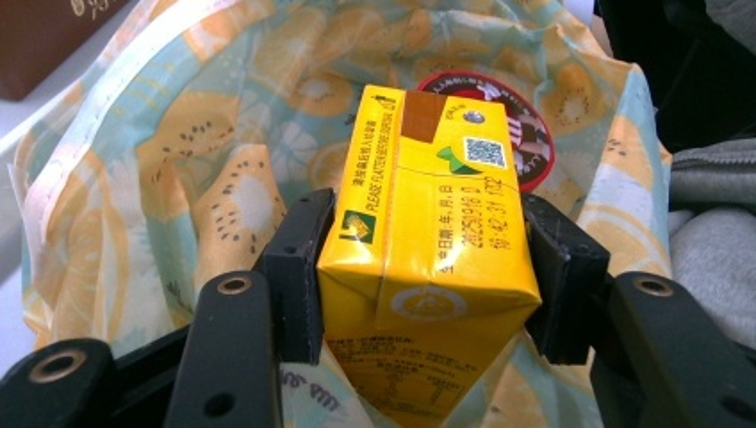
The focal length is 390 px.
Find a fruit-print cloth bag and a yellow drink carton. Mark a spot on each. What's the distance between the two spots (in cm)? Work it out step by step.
Fruit-print cloth bag: at (139, 189), depth ≈ 9.2 cm
Yellow drink carton: at (428, 289), depth ≈ 7.7 cm
Gap across the image ≈ 7.0 cm
Depth gap = 9.2 - 7.7 = 1.5 cm
Total distance = √(gap across the image² + depth gap²) = √(7.0² + 1.5²) = 7.2 cm
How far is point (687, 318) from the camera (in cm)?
6.1
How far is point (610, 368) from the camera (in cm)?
7.0
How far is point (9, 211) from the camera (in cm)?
14.8
